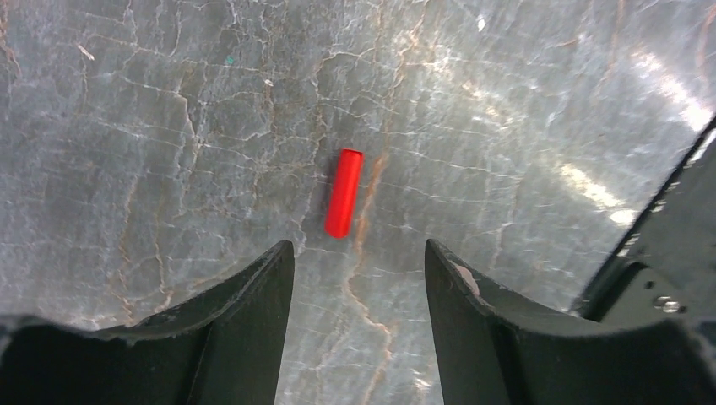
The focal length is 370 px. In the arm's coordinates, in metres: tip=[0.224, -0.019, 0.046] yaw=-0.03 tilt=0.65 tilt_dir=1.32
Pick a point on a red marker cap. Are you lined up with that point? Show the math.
Red marker cap: at (339, 217)
Spot straight below the gripper: (349, 226)
Gap right in the picture ≈ -0.005 m
Gap up in the picture ≈ 0.006 m
Picture right, in the arm's axes = (cos(yaw), sin(yaw)) = (cos(-0.03), sin(-0.03)) = (1.000, -0.030)
Picture up, in the arm's axes = (-sin(yaw), cos(yaw)) = (0.030, 1.000)
Move = gap right × picture right + gap up × picture up = -0.005 × (1.000, -0.030) + 0.006 × (0.030, 1.000) = (-0.005, 0.006) m
New position = tip + move = (0.224, -0.019) + (-0.005, 0.006) = (0.219, -0.013) m
Distance to move = √((-0.005)² + 0.006²) = 0.008 m
Lined up (within 0.02 m)? 0.008 < 0.02, so yes
